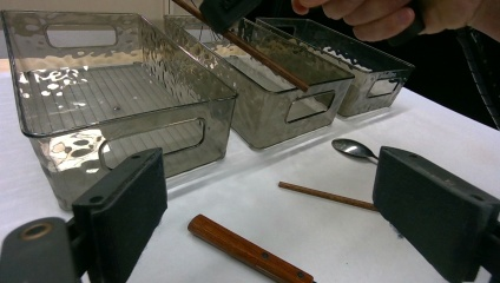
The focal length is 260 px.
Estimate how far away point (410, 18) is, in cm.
16.4
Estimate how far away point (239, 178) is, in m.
0.256
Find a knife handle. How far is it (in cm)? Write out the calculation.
Pixel: (214, 234)
Edge pixels: (245, 262), (255, 244)
Size in the image = √((255 − 245)² + (262 − 244)²) = 21 px
True size ≈ 1.5 cm
Distance from the camera = focal length × true size ÷ size in the image = 260 × 1.5 ÷ 21 = 18.6 cm
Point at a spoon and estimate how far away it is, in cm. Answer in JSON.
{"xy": [346, 145], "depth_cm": 33.3}
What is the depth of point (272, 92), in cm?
24.8
